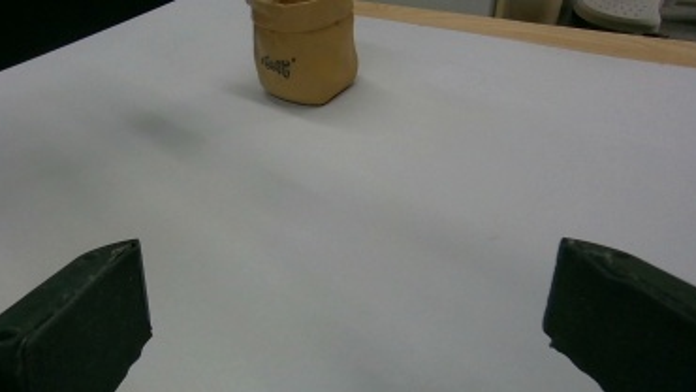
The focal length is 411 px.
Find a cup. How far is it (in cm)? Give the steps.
Location: (305, 51)
Edge pixels: (255, 53), (356, 53)
Apparent span = 356 − 255 = 101 px
Actual span ≈ 7.9 cm
Depth = focal length × actual span ÷ apparent span = 411 × 7.9 ÷ 101 = 32.1 cm
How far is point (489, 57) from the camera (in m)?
0.344
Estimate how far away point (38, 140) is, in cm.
35.8
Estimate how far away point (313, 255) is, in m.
0.214
